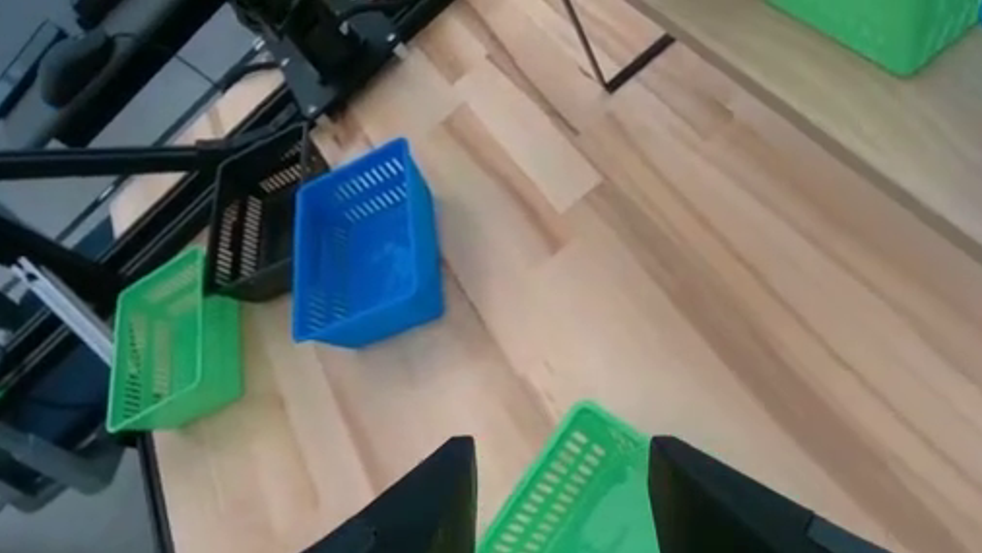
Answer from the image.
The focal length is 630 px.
For pointing straight at the bright green perforated plastic basket @ column 897, row 30, is the needed shift up or down in the camera frame?
up
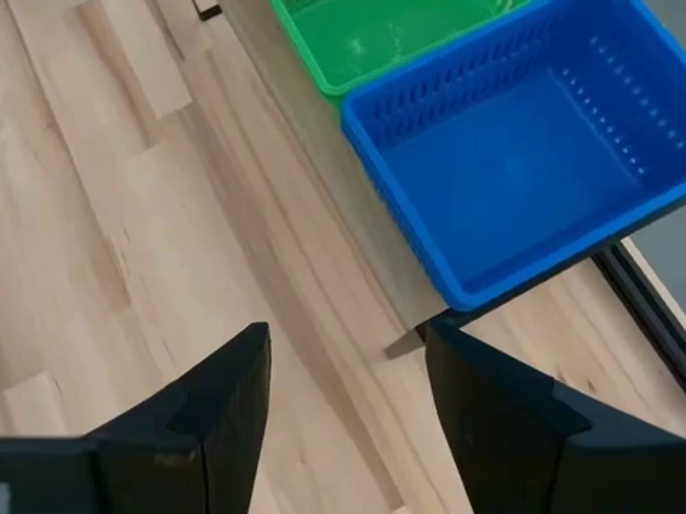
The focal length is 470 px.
For pointing straight at the green basket @ column 358, row 37, is the needed shift up or down in the camera frame?
up
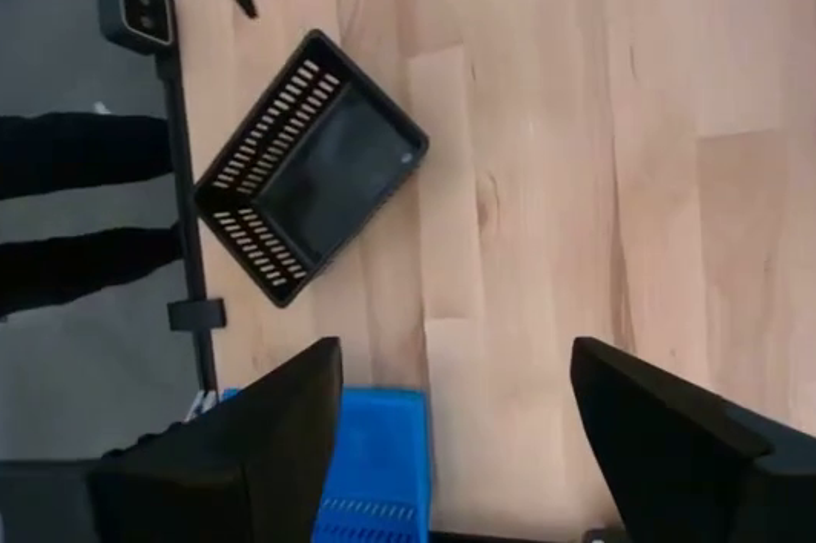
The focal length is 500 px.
For pointing straight at the blue basket @ column 375, row 510, is the needed shift up or down in the camera frame?
down
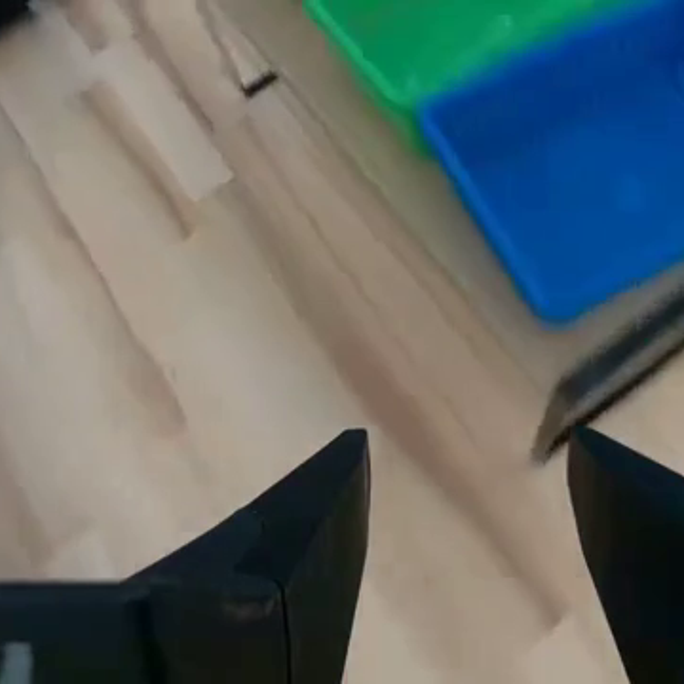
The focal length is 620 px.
For pointing straight at the blue basket @ column 658, row 132, is the needed shift up or down in the camera frame?
up
